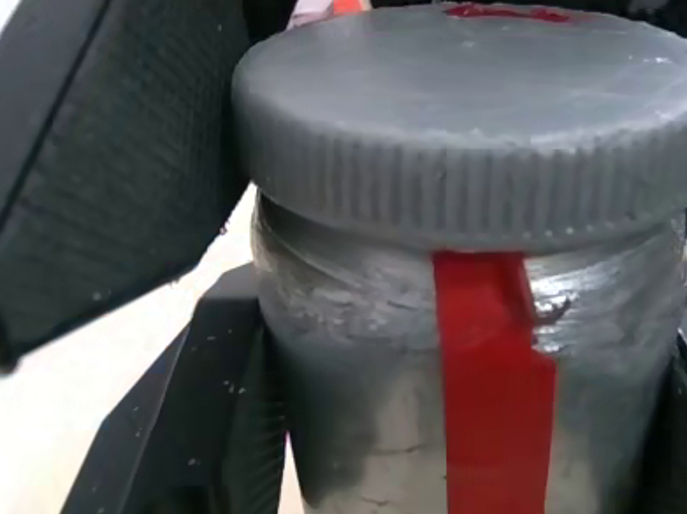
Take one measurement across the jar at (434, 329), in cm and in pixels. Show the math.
Real size ≈ 3.9 cm
Edges: (269, 329), (675, 329)
Size in the image = 675 - 269 = 406 px
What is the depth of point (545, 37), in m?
0.07
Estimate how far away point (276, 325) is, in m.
0.07
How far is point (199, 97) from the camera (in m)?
0.07
